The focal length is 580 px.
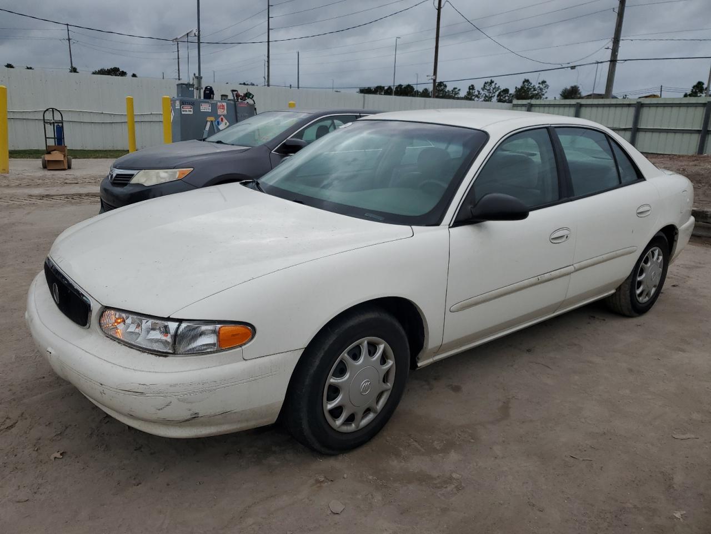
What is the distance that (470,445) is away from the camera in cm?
285

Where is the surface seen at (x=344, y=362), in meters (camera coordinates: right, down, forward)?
(-0.05, 0.43, 2.61)

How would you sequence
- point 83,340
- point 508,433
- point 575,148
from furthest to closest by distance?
1. point 575,148
2. point 508,433
3. point 83,340

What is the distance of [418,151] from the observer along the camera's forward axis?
3377 millimetres

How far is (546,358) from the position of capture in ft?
12.7

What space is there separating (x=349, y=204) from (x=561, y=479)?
65.5 inches

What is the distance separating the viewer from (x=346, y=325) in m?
2.51

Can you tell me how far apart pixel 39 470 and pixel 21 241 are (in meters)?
4.43

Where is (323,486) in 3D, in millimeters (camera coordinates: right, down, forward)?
(-139, 937, 2492)

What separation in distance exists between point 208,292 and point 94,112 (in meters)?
20.4

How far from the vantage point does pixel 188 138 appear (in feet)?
45.4

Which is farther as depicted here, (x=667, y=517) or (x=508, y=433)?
(x=508, y=433)

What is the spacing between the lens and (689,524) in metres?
2.35

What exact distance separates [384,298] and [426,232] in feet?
1.28

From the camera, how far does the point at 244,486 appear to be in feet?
8.13

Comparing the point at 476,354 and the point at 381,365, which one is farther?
the point at 476,354

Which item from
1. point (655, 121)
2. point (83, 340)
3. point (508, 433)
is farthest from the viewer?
point (655, 121)

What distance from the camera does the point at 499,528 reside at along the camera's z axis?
2287 mm

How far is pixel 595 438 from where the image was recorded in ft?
9.64

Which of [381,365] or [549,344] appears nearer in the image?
[381,365]

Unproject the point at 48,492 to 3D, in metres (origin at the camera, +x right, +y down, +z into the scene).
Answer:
(-1.26, 0.92, 2.40)

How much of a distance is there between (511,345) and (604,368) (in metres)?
0.61

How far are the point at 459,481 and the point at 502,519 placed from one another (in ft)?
0.89
